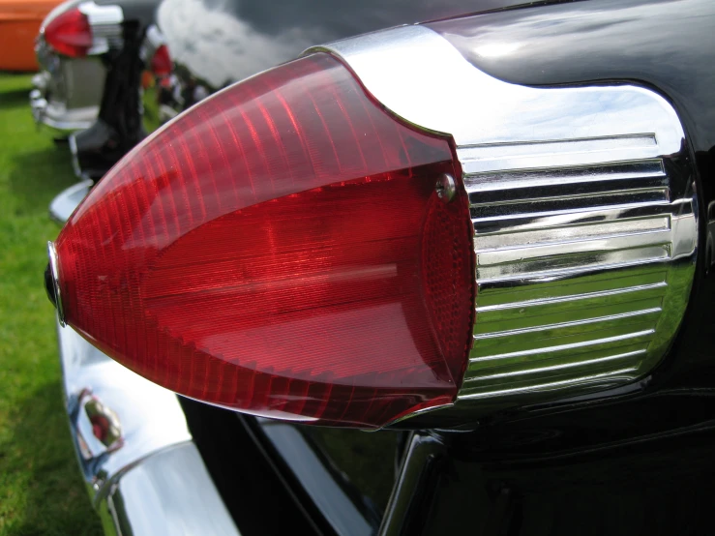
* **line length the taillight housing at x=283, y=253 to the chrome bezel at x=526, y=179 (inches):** 4.0
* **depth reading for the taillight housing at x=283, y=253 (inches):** 18.1
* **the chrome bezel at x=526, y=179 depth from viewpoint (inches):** 17.2
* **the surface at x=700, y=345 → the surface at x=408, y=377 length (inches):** 4.9
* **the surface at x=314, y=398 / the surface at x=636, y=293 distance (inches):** 5.4
